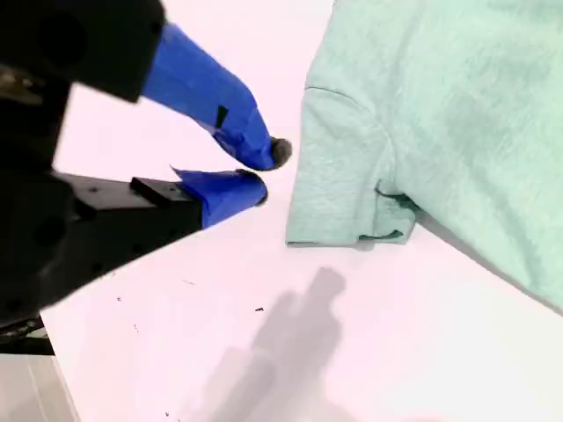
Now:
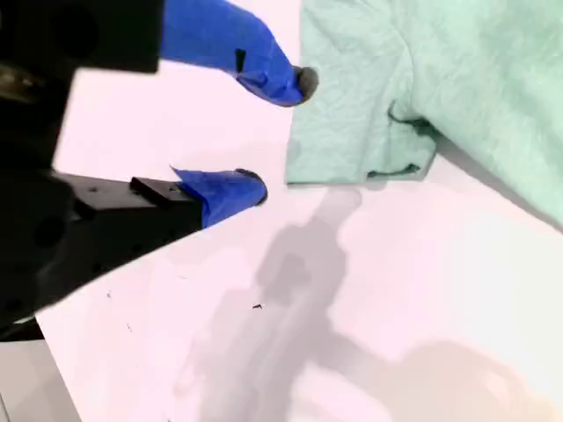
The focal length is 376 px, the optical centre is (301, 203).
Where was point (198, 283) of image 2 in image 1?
[207, 288]
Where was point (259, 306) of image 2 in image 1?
[262, 309]
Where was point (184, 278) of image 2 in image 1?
[194, 283]
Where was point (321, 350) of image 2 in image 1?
[316, 348]
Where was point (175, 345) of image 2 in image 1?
[180, 345]
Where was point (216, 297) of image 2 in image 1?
[223, 301]
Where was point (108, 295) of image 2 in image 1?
[118, 299]
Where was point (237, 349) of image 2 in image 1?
[238, 348]
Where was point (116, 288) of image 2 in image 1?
[127, 293]
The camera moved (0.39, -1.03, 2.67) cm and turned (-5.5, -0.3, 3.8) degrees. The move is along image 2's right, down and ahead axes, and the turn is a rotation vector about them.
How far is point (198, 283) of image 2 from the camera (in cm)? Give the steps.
Same point in image 1: (207, 288)
Lens distortion: too large to triangulate
Estimated depth ~ 20.9 cm
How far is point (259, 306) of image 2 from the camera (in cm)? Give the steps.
Same point in image 1: (262, 309)
Lens distortion: too large to triangulate
Estimated depth ~ 18.1 cm
